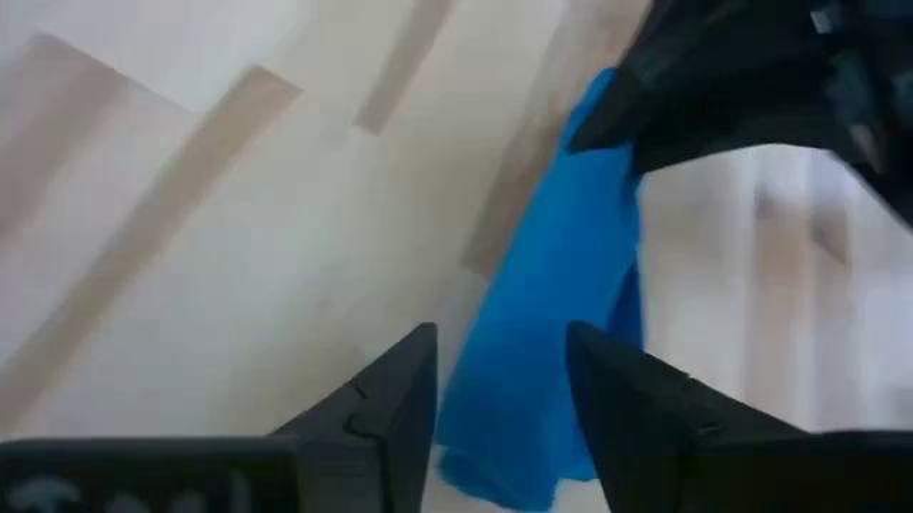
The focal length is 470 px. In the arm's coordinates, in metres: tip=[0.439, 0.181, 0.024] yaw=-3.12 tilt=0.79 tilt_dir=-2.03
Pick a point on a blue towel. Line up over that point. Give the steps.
Blue towel: pixel (549, 342)
Where the gripper would land: (462, 346)
Offset right in the picture ≈ 0.026 m
Offset up in the picture ≈ 0.002 m
Picture right, in the arm's axes = (cos(yaw), sin(yaw)) = (cos(-3.12), sin(-3.12)) = (-1.000, -0.022)
Picture up, in the arm's axes = (-sin(yaw), cos(yaw)) = (0.022, -1.000)
Move = offset right × picture right + offset up × picture up = 0.026 × (-1.000, -0.022) + 0.002 × (0.022, -1.000) = (-0.026, -0.003) m
Target = tip + move = (0.439, 0.181) + (-0.026, -0.003) = (0.413, 0.178) m
Length of the move = √((-0.026)² + (-0.003)²) = 0.026 m
Lined up before moving (within 0.02 m)? 0.026 ≥ 0.02, so no
